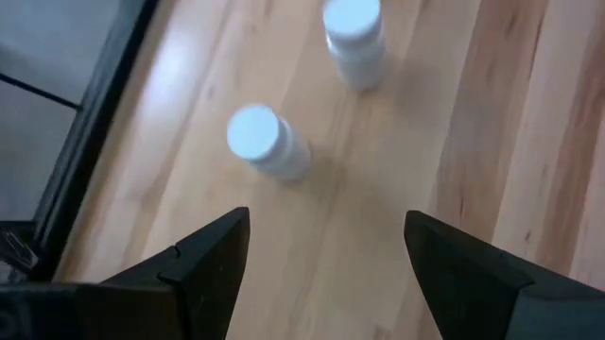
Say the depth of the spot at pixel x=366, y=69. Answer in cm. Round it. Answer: 22
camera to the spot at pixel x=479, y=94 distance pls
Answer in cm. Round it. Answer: 22
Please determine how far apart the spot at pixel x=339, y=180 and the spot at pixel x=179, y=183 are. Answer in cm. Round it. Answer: 15
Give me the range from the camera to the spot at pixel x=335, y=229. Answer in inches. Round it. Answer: 9
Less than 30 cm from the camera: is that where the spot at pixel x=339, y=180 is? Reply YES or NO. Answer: YES
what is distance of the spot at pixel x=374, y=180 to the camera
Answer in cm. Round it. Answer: 23
